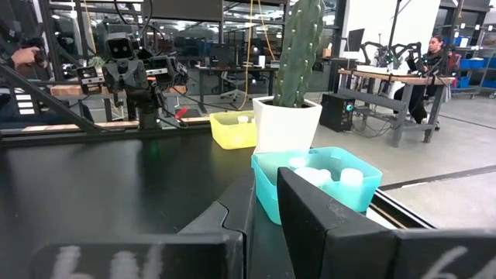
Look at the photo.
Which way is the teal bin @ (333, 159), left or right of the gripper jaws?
right

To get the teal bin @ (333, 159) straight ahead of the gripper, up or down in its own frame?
down

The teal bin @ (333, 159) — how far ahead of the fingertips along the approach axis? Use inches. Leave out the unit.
13.1

